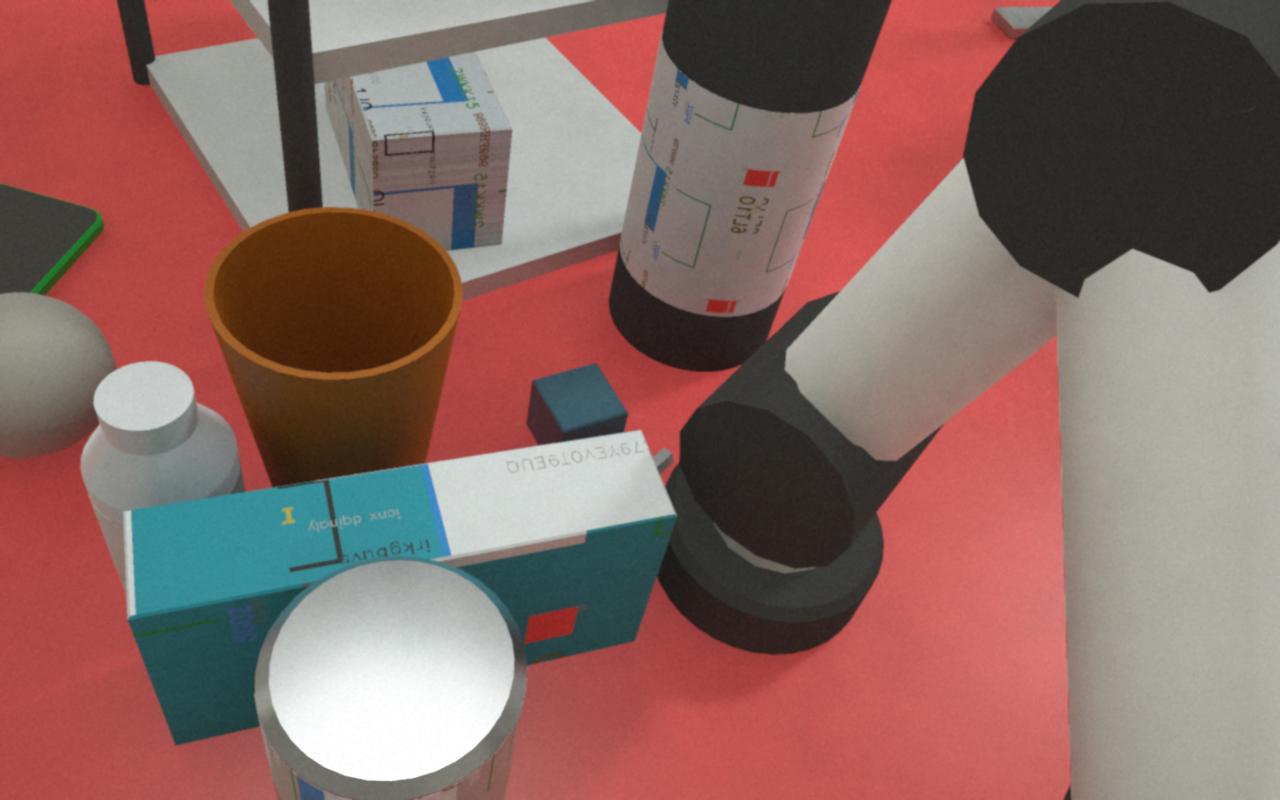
Q: Check whether the distance from the camera to the block at (574, 406) is below 60 cm. Write 1 for yes and 0 for no.
A: 1
Q: What's the z-distance of the box at (427, 147) from the camera?
A: about 49.5 cm
Q: which is deeper the cup at (335, 322) or pixel (310, 636)
A: the cup at (335, 322)
